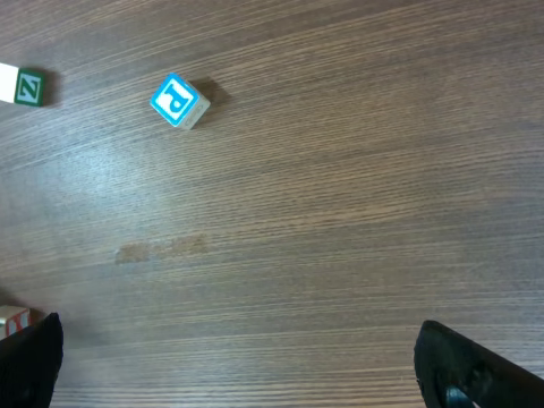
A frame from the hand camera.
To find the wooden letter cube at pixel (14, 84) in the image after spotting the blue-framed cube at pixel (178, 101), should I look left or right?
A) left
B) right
A)
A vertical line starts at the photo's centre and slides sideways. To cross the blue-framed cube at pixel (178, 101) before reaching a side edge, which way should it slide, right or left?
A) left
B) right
A)
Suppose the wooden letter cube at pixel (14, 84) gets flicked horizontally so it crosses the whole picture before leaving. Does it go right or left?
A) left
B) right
B)
